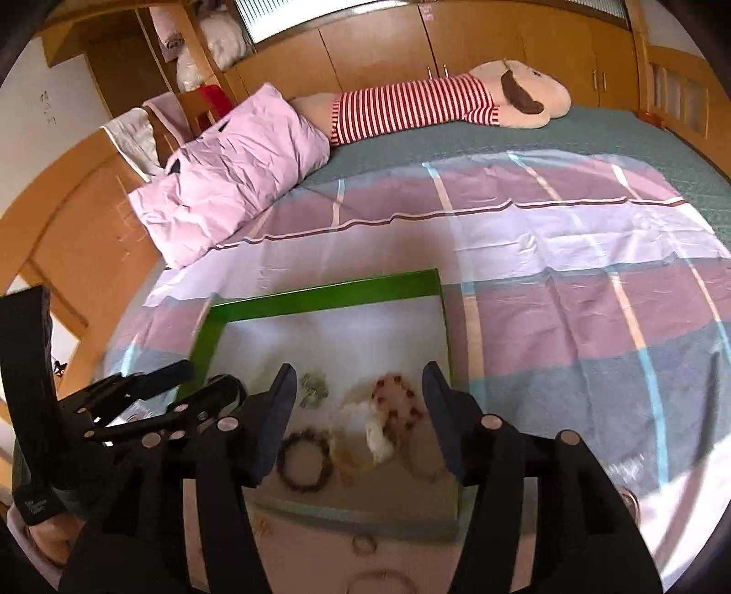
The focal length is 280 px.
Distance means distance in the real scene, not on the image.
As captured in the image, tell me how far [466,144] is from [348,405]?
65.6 centimetres

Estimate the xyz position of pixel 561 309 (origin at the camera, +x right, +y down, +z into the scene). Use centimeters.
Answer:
(21.9, 1.3, 25.1)

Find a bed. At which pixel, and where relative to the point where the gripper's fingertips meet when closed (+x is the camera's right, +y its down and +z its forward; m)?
[571, 283], offset (0.248, -0.053, 0.136)

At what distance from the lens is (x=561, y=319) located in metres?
0.24

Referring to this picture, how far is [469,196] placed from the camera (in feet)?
1.43

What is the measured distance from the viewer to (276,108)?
0.62m

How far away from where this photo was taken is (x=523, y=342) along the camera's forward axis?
0.25 m

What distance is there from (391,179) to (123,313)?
729 mm

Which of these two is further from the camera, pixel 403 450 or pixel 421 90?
pixel 421 90

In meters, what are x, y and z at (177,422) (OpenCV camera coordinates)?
(-0.093, 0.064, 0.111)

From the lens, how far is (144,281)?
1.963ft

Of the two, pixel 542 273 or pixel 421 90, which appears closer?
pixel 542 273

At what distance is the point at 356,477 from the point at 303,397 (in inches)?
4.16

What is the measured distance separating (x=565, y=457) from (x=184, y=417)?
163 millimetres

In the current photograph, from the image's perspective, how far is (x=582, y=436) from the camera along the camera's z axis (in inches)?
6.56

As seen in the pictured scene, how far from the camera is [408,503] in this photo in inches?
7.32

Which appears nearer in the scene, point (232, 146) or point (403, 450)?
point (403, 450)

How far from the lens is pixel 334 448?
238 millimetres
